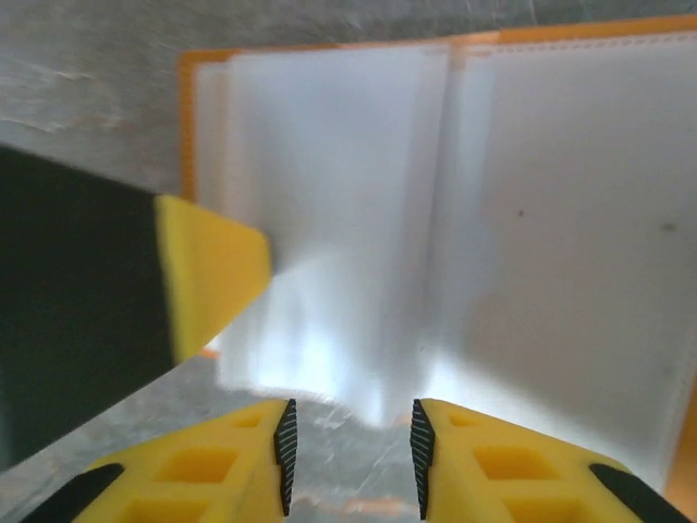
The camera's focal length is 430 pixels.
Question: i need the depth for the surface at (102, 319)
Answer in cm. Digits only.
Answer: 7.7

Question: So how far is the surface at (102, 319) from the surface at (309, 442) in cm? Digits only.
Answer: 9.3

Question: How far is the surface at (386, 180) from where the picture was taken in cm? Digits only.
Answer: 11.1

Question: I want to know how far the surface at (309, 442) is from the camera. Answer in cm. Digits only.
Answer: 14.7

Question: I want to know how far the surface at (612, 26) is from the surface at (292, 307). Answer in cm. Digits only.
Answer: 10.5

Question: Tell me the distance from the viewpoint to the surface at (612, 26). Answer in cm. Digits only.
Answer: 9.0

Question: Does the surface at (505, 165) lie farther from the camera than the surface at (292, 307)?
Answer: no

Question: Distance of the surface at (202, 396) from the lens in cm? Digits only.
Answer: 16.9

